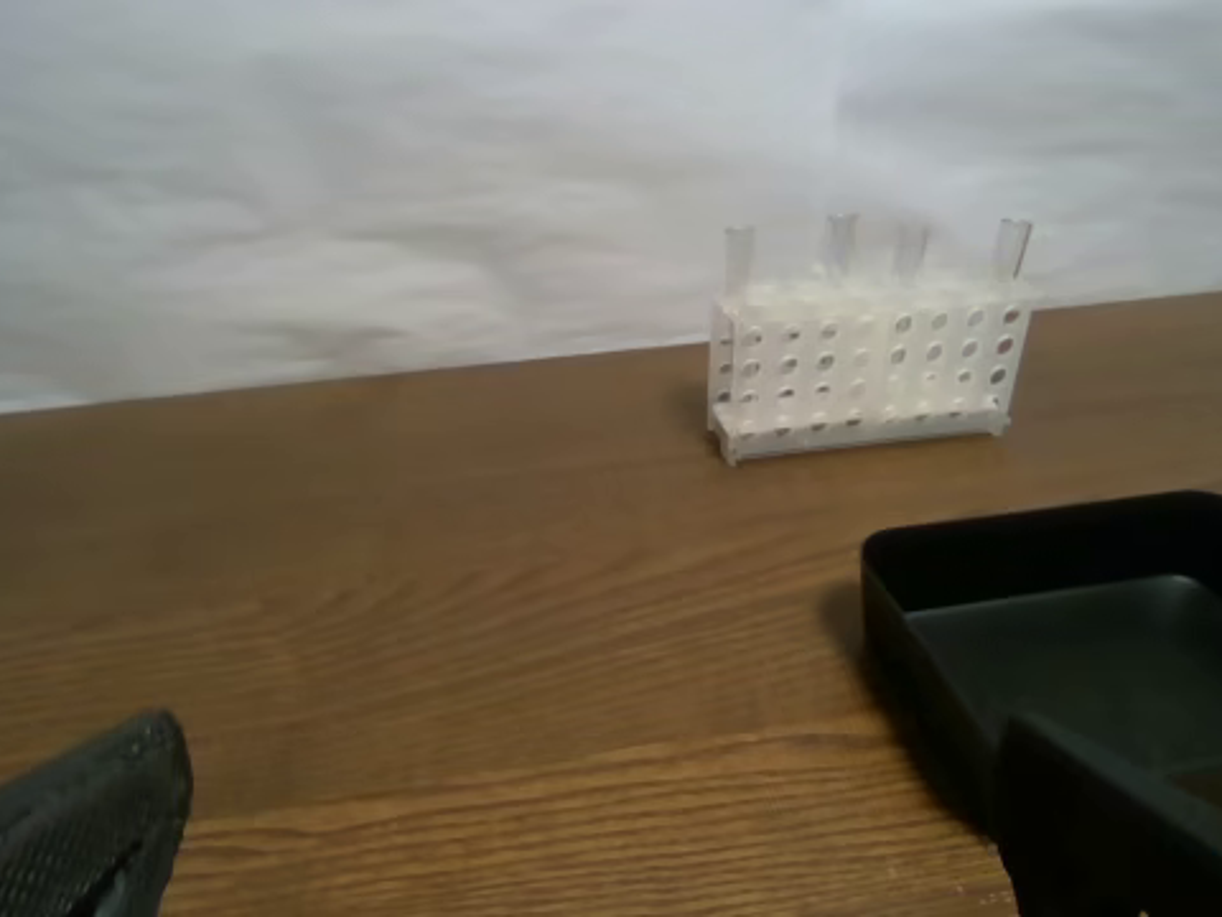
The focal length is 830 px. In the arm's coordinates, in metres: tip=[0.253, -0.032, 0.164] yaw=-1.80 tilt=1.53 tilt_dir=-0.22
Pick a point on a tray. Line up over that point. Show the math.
Tray: at (1134, 648)
Spot straight below the gripper: below the picture
Error right in the picture ≈ 0.211 m
Error up in the picture ≈ 0.212 m
Picture right, in the arm's axes = (cos(yaw), sin(yaw)) = (cos(-1.80), sin(-1.80)) = (-0.227, -0.974)
Picture up, in the arm's axes = (-sin(yaw), cos(yaw)) = (0.974, -0.227)
Move = error right · picture right + error up · picture up = 0.211 · (-0.227, -0.974) + 0.212 · (0.974, -0.227) = (0.159, -0.254) m
Goal = tip + move = (0.253, -0.032) + (0.159, -0.254) = (0.412, -0.286) m
Length of the move = √(0.159² + (-0.254)²) = 0.300 m
Lined up to begin with (within 0.02 m)? 0.300 ≥ 0.02, so no
